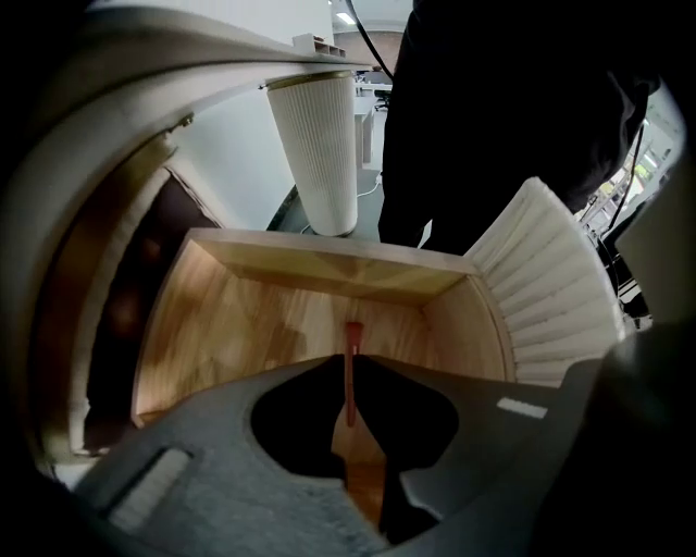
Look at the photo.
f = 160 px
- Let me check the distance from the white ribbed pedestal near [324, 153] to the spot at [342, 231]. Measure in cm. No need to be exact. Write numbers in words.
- forty-four centimetres
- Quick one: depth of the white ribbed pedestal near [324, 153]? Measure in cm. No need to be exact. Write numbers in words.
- fifty centimetres
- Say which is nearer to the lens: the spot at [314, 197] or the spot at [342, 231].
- the spot at [314, 197]
